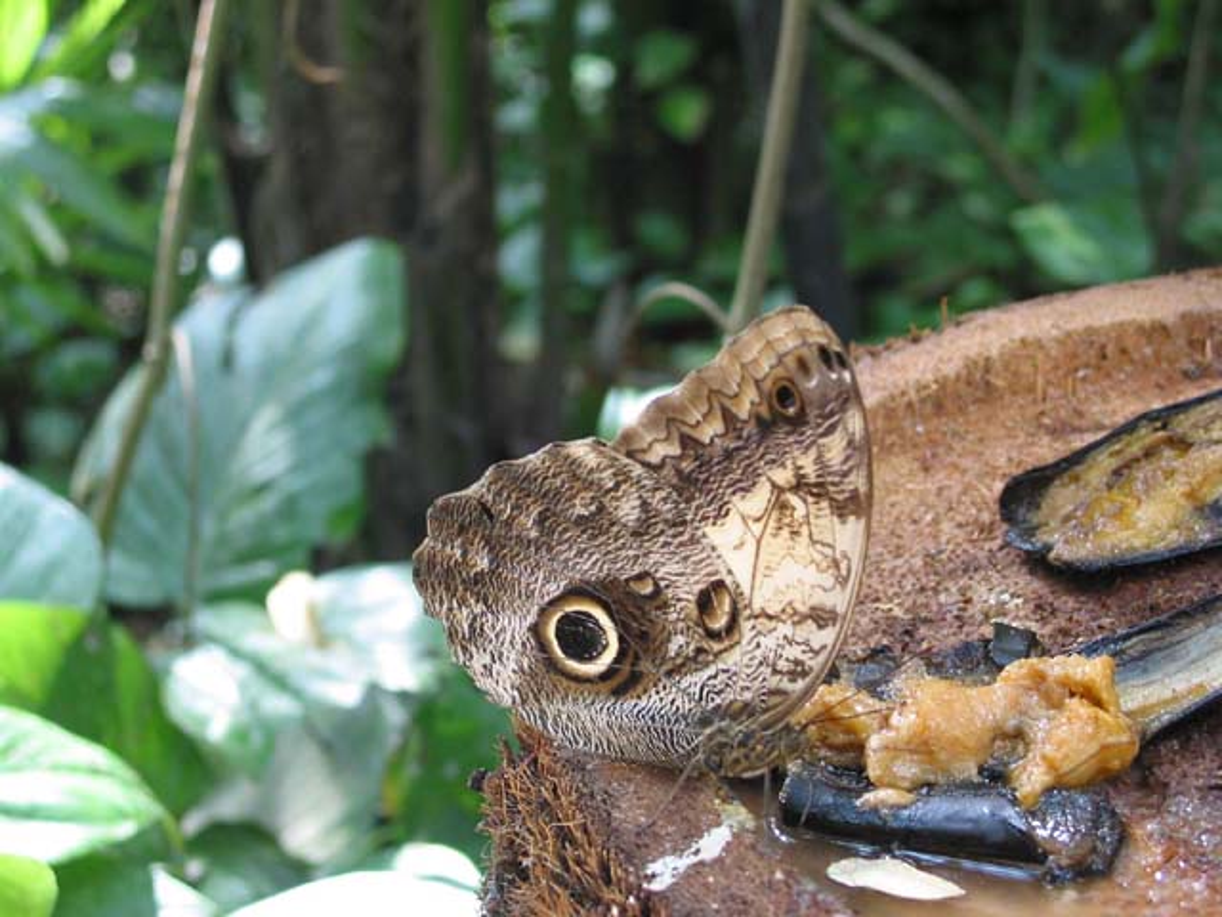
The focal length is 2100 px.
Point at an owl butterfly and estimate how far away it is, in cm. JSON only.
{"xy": [671, 562], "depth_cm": 47.3}
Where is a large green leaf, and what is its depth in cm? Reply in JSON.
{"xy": [254, 432], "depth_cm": 80.0}
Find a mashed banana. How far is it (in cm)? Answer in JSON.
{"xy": [980, 728], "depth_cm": 45.0}
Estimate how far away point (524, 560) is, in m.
0.477
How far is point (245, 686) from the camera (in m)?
0.666
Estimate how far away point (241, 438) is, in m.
0.804
